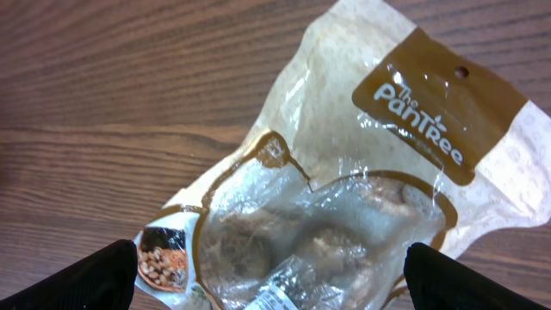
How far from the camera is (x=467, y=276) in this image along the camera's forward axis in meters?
0.068

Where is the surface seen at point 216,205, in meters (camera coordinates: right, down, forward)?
(-0.032, 0.029, 0.159)

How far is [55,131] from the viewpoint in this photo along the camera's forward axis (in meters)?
0.223

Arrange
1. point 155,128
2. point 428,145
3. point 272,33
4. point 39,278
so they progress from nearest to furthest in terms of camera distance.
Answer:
point 428,145 < point 272,33 < point 155,128 < point 39,278

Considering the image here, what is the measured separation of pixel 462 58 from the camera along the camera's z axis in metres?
0.153

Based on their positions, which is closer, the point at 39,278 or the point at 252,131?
the point at 252,131

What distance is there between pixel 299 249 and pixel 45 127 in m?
0.226

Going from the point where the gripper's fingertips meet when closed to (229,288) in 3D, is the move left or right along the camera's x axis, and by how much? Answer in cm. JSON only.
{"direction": "left", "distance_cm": 2.4}

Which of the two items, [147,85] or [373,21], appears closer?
[373,21]

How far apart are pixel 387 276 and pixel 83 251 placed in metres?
0.221

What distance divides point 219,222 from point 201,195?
0.76 inches

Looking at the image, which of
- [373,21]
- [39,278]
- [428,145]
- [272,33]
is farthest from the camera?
[39,278]

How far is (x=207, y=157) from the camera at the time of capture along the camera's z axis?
0.191 meters

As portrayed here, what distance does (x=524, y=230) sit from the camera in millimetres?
147

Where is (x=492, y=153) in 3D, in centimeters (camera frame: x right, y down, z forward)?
(10.5, 0.0, 13.2)

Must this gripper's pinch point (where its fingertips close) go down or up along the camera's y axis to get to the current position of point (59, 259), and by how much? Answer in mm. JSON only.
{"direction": "down", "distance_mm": 50}

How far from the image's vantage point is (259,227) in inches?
6.10

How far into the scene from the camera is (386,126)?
0.470 feet

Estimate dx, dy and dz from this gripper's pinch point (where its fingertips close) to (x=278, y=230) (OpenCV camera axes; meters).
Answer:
(0.003, 0.007, 0.059)

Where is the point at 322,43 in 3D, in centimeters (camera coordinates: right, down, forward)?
(2.8, -6.3, 15.8)

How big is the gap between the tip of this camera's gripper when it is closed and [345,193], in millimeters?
65

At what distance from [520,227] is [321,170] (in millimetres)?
109

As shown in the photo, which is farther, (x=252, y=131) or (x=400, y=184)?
(x=252, y=131)

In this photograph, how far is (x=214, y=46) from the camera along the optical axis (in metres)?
0.189

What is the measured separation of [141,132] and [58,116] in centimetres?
7.9

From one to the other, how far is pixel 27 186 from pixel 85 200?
61 millimetres

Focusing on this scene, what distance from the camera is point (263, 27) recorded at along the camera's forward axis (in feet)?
0.595
